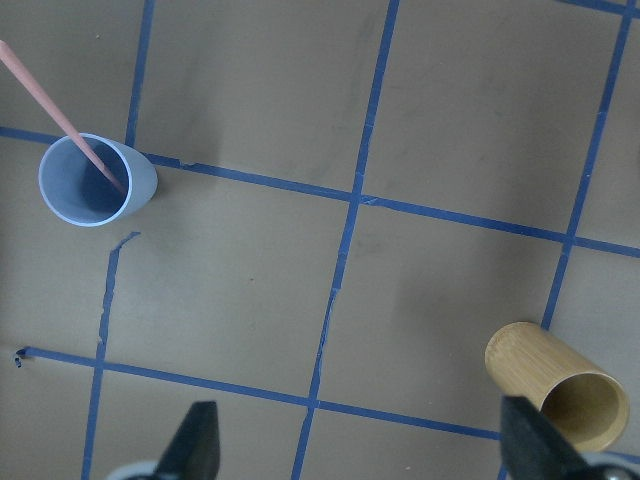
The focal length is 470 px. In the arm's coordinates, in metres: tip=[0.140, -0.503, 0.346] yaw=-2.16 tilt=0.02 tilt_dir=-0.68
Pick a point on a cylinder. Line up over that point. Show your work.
Cylinder: pixel (530, 364)
Spot straight below the gripper: (333, 265)
Gap right in the image ≈ 0.180 m
Gap up in the image ≈ -0.087 m
Image right, in the arm's axes = (cos(yaw), sin(yaw)) = (cos(-2.16), sin(-2.16)) = (-0.556, -0.831)
Image up, in the arm's axes = (-sin(yaw), cos(yaw)) = (0.831, -0.556)
Move = gap right × image right + gap up × image up = 0.180 × (-0.556, -0.831) + (-0.087) × (0.831, -0.556) = (-0.172, -0.101) m
New position = tip + move = (0.140, -0.503) + (-0.172, -0.101) = (-0.032, -0.604) m
Distance to move = √((-0.172)² + (-0.101)²) = 0.199 m
Lined up to begin with (within 0.02 m)? 0.199 ≥ 0.02, so no
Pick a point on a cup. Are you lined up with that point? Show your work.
Cup: pixel (76, 192)
Spot straight below the gripper: (333, 265)
Gap right in the image ≈ -0.242 m
Gap up in the image ≈ 0.085 m
Image right, in the arm's axes = (cos(yaw), sin(yaw)) = (cos(-2.16), sin(-2.16)) = (-0.556, -0.831)
Image up, in the arm's axes = (-sin(yaw), cos(yaw)) = (0.831, -0.556)
Move = gap right × image right + gap up × image up = -0.242 × (-0.556, -0.831) + 0.085 × (0.831, -0.556) = (0.205, 0.154) m
New position = tip + move = (0.140, -0.503) + (0.205, 0.154) = (0.345, -0.349) m
Distance to move = √(0.205² + 0.154²) = 0.256 m
Lined up (within 0.02 m)? 0.256 ≥ 0.02, so no
